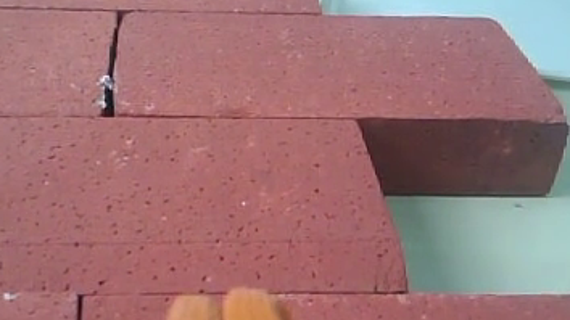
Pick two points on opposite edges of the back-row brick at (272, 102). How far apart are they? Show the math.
Actual size: about 22.7 cm
Opposite edges: (117, 100), (560, 108)
Size in the image = sqrt((560 - 117)^2 + (108 - 100)^2) = 443 px
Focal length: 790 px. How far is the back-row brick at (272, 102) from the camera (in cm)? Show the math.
Distance from the camera = focal length * actual size / size in the image = 790 * 22.7 / 443 = 40.5 cm
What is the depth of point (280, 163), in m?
0.362
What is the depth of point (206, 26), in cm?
47.2
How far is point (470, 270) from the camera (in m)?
0.381
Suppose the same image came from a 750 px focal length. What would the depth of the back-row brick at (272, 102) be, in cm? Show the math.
Distance from the camera = focal length * actual size / size in the image = 750 * 22.7 / 443 = 38.4 cm
